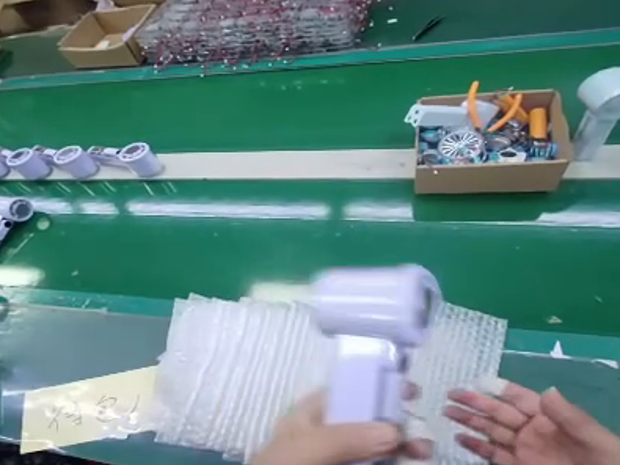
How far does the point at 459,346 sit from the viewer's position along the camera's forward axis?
22.88 inches

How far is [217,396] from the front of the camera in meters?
0.50

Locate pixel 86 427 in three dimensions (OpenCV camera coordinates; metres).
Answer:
(-0.294, 0.339, 0.585)

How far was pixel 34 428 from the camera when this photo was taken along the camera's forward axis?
58.8 cm

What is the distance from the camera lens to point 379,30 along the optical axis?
1.09m

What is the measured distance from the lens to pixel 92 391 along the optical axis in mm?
626

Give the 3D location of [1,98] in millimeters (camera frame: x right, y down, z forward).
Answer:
(-839, -474, 1323)

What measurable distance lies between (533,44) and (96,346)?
3.363 ft

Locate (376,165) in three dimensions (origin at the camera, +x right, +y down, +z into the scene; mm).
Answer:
(101, -136, 829)

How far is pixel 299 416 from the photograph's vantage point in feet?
0.86

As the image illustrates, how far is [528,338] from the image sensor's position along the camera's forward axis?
60.3 cm

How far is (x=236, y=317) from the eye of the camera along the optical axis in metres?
0.56

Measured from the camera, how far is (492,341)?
59.8cm
